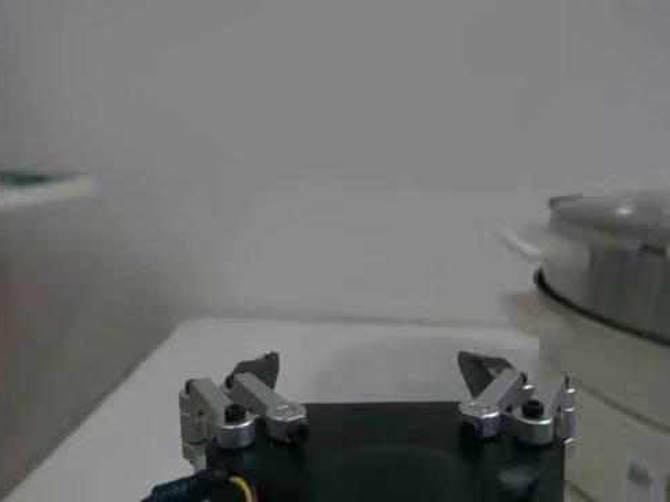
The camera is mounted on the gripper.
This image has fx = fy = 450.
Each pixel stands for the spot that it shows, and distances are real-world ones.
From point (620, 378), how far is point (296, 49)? around 54.4 centimeters
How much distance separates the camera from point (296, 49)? around 61.9 centimeters
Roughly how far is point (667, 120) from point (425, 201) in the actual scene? around 35.1 centimeters
